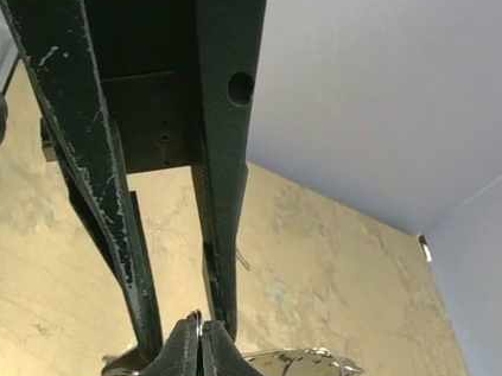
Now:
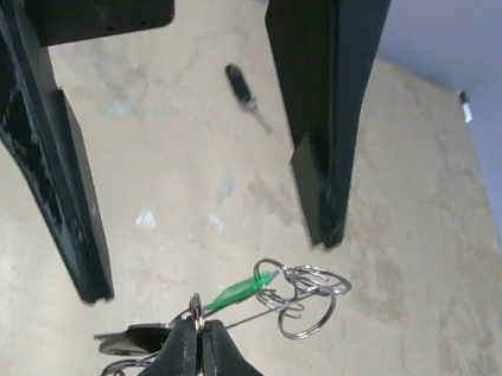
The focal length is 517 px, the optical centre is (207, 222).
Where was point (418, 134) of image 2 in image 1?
[383, 272]
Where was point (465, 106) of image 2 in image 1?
[425, 247]
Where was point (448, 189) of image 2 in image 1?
[414, 322]
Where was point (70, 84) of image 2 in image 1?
[73, 225]
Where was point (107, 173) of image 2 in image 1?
[102, 303]
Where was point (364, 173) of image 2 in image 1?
[336, 307]
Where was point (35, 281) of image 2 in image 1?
out of view
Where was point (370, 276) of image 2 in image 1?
out of view
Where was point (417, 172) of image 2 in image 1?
[384, 306]
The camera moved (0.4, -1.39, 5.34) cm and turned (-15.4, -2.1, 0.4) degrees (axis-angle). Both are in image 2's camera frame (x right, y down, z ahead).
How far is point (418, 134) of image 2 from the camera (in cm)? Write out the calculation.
Same point in image 1: (383, 272)
Lens distortion: small
Without the rotation = (383, 272) rotated by (15.4, 2.1, -0.4) degrees = (406, 130)
Shift in x = 406 − 418 = -12 px
Pixels from centre = 406 − 207 = 199 px
Depth = (focal length × move right − pixels from centre × move ahead) / shift = (517 × 0.4 − 199 × 5.34) / (-12) = (206.8 − 1062.66) / (-12) = -855.86 / (-12) = 71.3 cm
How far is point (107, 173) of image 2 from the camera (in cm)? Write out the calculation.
Same point in image 1: (102, 303)
Lens distortion: small
Without the rotation = (102, 303) rotated by (15.4, 2.1, -0.4) degrees = (122, 164)
Shift in x = 122 − 107 = 15 px
Pixels from centre = 122 − 207 = -85 px
Depth = (focal length × move right − pixels from centre × move ahead) / shift = (517 × 0.4 − (-85) × 5.34) / 15 = (206.8 − (-453.9)) / 15 = 660.7 / 15 = 44.0 cm
